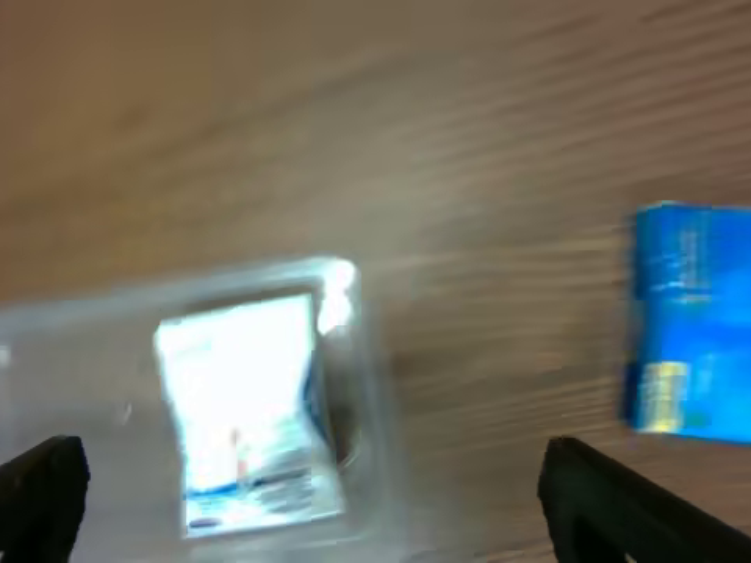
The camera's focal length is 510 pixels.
Q: can u tell if the white carton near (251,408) is left or right of gripper
A: From what I can see, left.
Q: At what distance from the camera does the white carton appear?
A: It's 0.252 m away.
